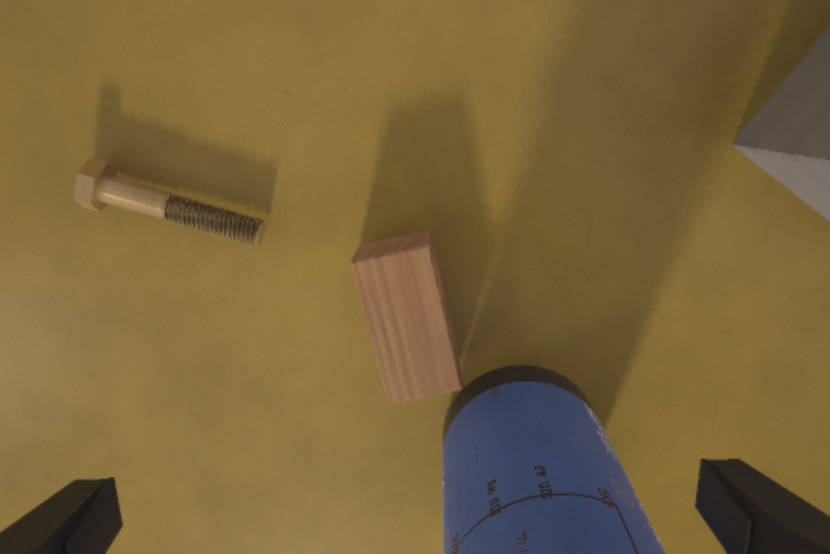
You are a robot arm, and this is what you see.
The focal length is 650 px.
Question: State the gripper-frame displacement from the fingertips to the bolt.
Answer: left by 8cm, up by 3cm and forward by 12cm

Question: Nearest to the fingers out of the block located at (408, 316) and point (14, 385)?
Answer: the block located at (408, 316)

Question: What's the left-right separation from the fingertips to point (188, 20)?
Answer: left by 7cm

